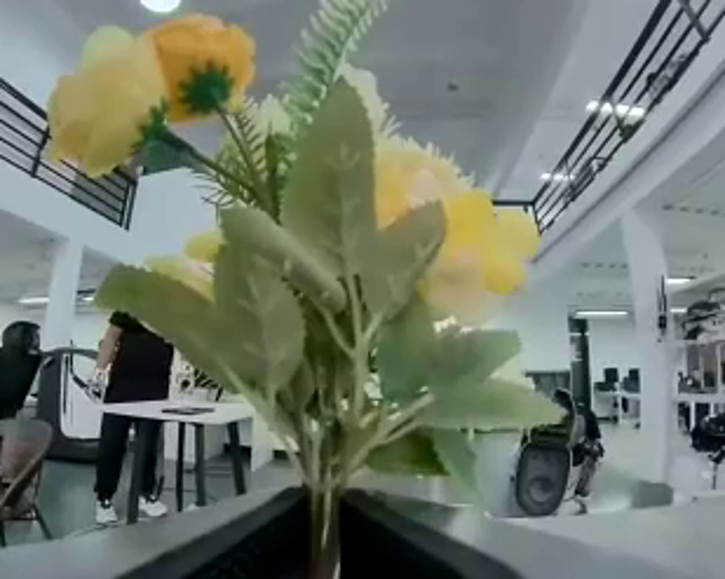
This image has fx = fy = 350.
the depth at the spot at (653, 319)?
7.5 feet
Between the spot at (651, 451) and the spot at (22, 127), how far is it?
20.4 feet
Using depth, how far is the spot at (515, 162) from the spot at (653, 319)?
12.0 feet
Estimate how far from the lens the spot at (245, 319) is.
0.3 feet
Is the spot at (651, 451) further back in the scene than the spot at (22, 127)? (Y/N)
N
